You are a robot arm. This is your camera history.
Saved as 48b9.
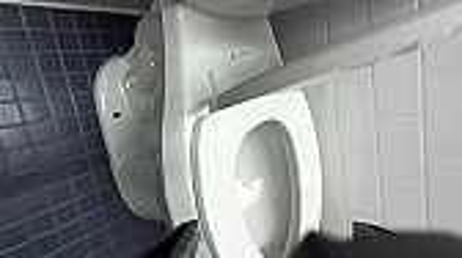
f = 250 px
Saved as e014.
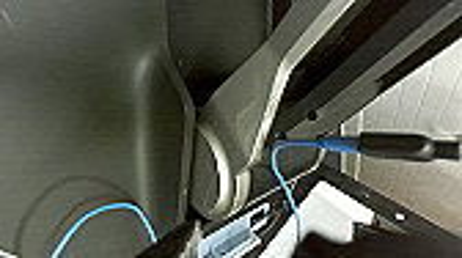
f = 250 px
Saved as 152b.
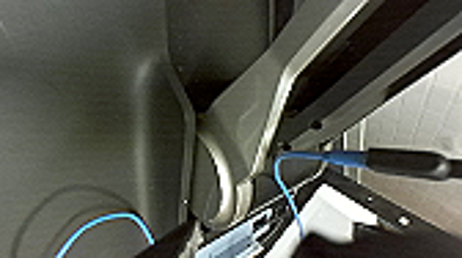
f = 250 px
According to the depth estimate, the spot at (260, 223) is eighteen inches from the camera.
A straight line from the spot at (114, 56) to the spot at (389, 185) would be seventy-five inches long.
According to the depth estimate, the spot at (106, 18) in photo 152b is eight inches from the camera.
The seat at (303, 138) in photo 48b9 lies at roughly twenty-two inches from the camera.
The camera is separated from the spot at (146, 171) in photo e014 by ten inches.
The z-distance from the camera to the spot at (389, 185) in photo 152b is sixty-five inches.
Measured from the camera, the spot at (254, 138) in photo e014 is eight inches away.
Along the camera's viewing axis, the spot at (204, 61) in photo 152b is twelve inches out.
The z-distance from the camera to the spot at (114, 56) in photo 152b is eight inches.
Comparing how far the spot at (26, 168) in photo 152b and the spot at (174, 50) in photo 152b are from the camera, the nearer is the spot at (26, 168) in photo 152b.
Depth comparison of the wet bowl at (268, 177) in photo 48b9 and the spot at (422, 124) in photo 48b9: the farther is the wet bowl at (268, 177) in photo 48b9.
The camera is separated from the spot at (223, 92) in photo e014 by nine inches.
